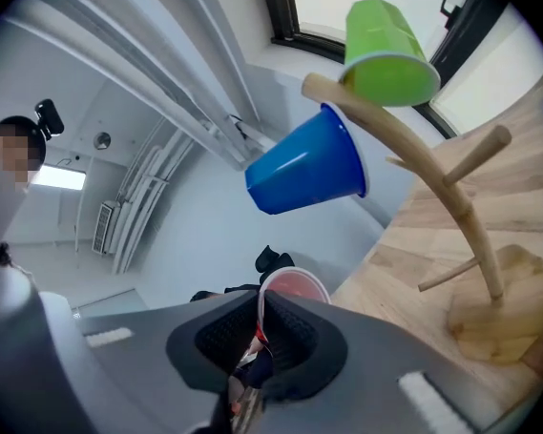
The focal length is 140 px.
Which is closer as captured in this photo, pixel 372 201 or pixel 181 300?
pixel 372 201

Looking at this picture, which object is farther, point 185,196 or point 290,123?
point 185,196

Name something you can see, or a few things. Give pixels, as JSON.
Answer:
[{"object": "mug tree", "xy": [449, 207]}]

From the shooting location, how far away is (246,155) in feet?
5.629

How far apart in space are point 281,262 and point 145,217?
2.140 meters

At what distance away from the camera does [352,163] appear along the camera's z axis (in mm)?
74

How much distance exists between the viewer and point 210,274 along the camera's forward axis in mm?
1805

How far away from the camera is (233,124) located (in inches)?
44.38

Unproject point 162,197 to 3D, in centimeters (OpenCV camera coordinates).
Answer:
(-180.8, -32.8, 202.9)

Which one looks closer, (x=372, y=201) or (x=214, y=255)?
(x=372, y=201)

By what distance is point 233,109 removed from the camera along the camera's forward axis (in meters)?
1.125

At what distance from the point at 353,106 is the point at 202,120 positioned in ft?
7.177

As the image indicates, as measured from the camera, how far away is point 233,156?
1547 millimetres

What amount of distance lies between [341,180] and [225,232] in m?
1.833

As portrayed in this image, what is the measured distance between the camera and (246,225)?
1748 millimetres

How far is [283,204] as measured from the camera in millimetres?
105

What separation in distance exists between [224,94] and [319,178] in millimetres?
1349

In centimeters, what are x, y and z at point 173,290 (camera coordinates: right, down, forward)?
(-160.3, 121.3, 190.9)
